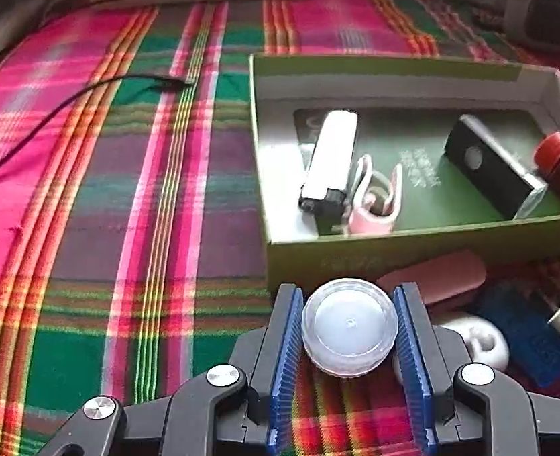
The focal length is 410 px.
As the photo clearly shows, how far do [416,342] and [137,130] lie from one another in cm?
21.8

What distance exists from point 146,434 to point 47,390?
0.108 metres

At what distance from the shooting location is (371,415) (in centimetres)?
14.5

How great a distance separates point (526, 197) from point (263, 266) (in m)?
0.138

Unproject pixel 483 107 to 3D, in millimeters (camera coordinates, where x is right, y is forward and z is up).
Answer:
(151, 272, 89)

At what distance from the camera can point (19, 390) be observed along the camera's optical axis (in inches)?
5.61

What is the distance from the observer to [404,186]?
219mm

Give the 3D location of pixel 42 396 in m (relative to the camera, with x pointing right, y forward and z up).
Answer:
(-0.101, 0.143, -0.071)

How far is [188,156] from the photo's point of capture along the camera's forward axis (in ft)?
0.766

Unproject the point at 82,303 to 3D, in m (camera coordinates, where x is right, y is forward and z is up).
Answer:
(-0.091, 0.172, -0.036)

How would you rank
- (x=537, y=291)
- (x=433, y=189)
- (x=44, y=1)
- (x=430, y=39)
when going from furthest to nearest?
(x=44, y=1) → (x=430, y=39) → (x=433, y=189) → (x=537, y=291)

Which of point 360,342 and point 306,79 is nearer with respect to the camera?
point 360,342

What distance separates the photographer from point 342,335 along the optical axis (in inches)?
4.38

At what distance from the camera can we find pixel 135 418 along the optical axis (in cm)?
7.5

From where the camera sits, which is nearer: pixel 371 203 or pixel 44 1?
pixel 371 203

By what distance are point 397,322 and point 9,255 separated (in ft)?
0.626

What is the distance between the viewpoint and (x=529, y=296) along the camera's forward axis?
0.167 meters

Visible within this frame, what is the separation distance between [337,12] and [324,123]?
22.3 cm

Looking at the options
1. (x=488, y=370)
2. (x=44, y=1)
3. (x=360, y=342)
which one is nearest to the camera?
(x=488, y=370)

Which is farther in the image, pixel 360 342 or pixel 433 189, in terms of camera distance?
pixel 433 189

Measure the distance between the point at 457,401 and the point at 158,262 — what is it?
14.8 centimetres

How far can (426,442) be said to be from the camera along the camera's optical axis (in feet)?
0.218

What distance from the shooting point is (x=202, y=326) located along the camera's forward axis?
0.168m
